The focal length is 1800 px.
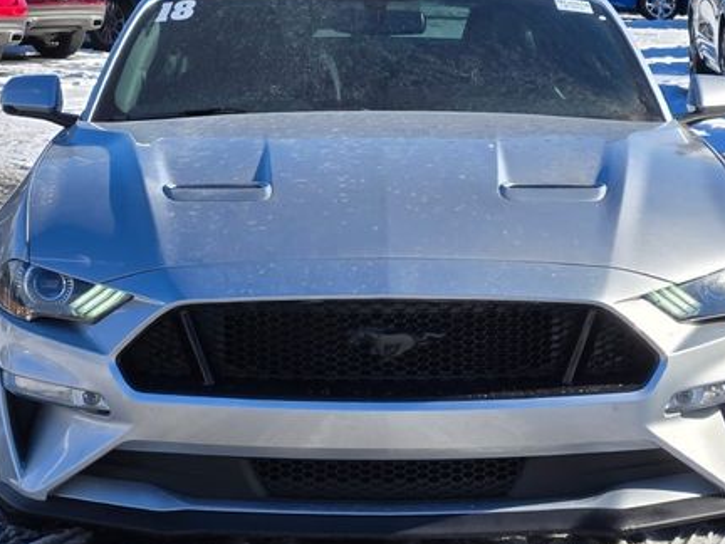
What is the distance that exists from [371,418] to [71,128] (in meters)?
1.84

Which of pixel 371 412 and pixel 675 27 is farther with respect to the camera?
pixel 675 27

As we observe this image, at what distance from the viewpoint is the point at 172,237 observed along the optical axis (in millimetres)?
4026

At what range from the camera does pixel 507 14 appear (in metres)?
5.58

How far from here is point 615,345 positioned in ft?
12.7

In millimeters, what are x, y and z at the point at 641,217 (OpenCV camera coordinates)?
(646, -126, 4141)

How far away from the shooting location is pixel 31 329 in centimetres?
400

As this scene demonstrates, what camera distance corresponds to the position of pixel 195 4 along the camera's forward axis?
5.69 metres

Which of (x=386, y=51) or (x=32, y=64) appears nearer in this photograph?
(x=386, y=51)

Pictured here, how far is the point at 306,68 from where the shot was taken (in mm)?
5343

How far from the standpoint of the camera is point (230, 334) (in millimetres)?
3876

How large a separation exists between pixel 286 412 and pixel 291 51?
1.88 m

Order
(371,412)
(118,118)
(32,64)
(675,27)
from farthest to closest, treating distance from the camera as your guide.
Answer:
(675,27), (32,64), (118,118), (371,412)

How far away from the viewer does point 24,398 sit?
4.01 metres

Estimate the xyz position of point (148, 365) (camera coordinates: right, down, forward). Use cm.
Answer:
(-46, 20, 389)

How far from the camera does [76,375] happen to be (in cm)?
388

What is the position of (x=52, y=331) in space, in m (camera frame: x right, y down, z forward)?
(-0.68, 0.13, 3.96)

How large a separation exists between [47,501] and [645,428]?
132 centimetres

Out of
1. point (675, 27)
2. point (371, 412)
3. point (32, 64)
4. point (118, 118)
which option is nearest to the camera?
point (371, 412)

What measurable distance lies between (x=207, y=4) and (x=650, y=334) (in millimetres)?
2348

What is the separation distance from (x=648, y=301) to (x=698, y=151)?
1.05 meters

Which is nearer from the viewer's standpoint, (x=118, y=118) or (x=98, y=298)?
(x=98, y=298)

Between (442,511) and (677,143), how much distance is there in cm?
150
